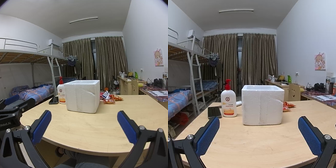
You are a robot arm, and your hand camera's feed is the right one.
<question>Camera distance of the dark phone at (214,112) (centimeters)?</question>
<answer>48.6 centimeters.</answer>
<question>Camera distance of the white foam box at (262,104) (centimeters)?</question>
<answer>37.9 centimeters.</answer>
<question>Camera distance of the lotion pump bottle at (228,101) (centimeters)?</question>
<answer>45.0 centimeters.</answer>
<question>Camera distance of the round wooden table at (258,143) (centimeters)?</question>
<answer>27.8 centimeters.</answer>
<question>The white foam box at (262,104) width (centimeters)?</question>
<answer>17.2 centimeters.</answer>
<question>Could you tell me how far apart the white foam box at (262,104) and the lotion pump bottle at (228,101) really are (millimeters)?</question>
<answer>180 millimeters.</answer>
